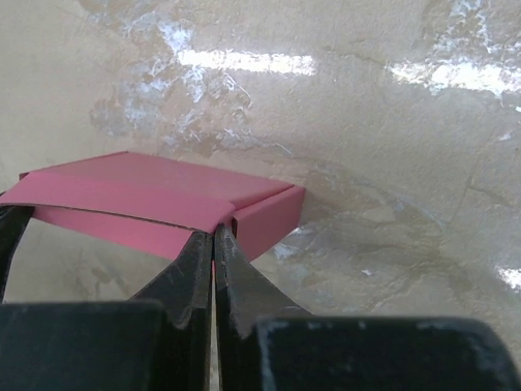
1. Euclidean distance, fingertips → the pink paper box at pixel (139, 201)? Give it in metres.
0.044 m
